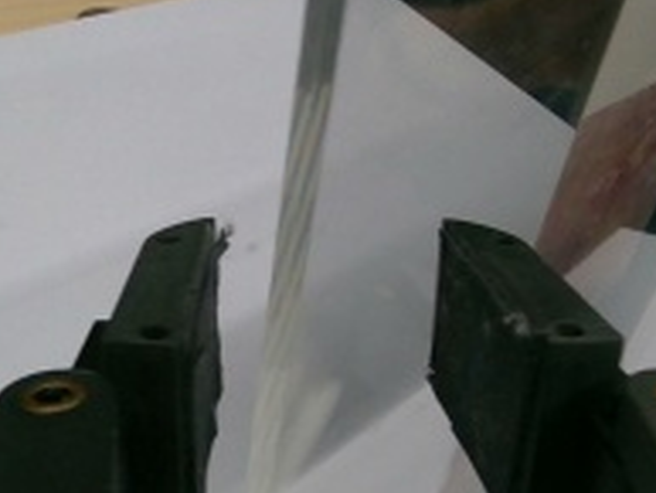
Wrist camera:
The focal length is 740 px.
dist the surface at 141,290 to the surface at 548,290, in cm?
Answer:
~4.9 cm
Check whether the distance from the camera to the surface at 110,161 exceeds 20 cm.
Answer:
Yes
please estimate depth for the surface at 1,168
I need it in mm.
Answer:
~375 mm
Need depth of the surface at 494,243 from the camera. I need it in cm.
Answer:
~10.4 cm
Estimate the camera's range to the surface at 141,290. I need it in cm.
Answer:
~8.9 cm
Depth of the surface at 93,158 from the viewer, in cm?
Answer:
~40.2 cm
